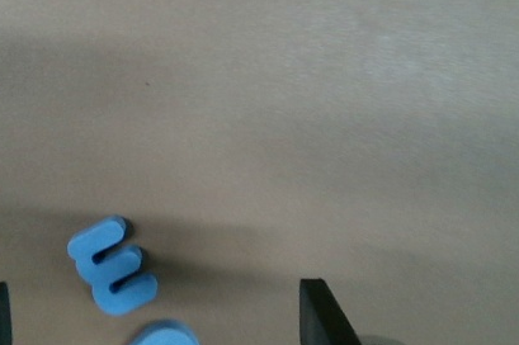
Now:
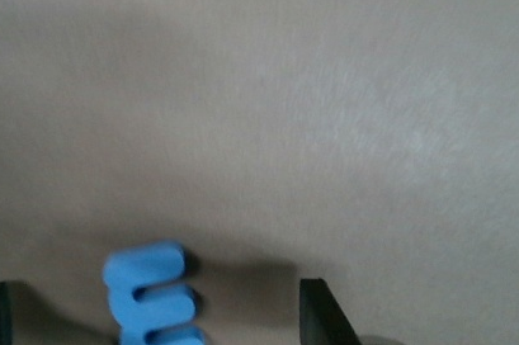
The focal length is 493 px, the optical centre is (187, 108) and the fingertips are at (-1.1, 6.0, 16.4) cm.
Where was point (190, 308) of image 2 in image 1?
[138, 261]
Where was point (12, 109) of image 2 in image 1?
out of view
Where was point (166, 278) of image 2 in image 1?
[113, 243]
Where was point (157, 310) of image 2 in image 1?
[113, 267]
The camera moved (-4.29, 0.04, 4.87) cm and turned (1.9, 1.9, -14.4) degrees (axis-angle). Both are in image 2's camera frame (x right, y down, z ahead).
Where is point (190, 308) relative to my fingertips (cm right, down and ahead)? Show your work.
Match in image 1: (138, 261)
Lens distortion: small
Without the rotation = (138, 261) rotated by (-1.9, -1.9, 14.4) degrees = (82, 260)
Shift in x = 82 − 190 = -108 px
Pixels from centre = 82 − 187 = -105 px
Depth = (focal length × move right − pixels from centre × move ahead) / shift = (493 × (-4.29) − (-105) × 4.87) / (-108) = (-2114.97 − (-511.35)) / (-108) = -1603.62 / (-108) = 14.8 cm
Right of the camera = (x − centre x) × depth / focal length = (190 − 187) × 14.8 / 493 = 0.1 cm
Down from the camera = (y − centre y) × depth / focal length = (308 − 108) × 14.8 / 493 = 6.0 cm
Offset = (right, down, depth) − fingertips = (0.1, 6.0, 14.8) − (-1.1, 6.0, 16.4) = (1.2, 0.0, -1.6) cm
Would closing now pinch that exact spot? yes
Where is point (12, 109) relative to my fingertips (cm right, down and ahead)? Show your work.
Match in image 1: out of view, so can't triangulate
Estimated depth ≈ 14.6 cm
Right of the camera = (x − centre x) × depth / focal length = (12 − 187) × 14.6 / 493 = -5.2 cm
Down from the camera = (y − centre y) × depth / focal length = (109 − 108) × 14.6 / 493 = 0.0 cm
Offset = (right, down, depth) − fingertips = (-5.2, 0.0, 14.6) − (-1.1, 6.0, 16.4) = (-4.1, -6.0, -1.8) cm
Would closing now pinch that exact spot? no
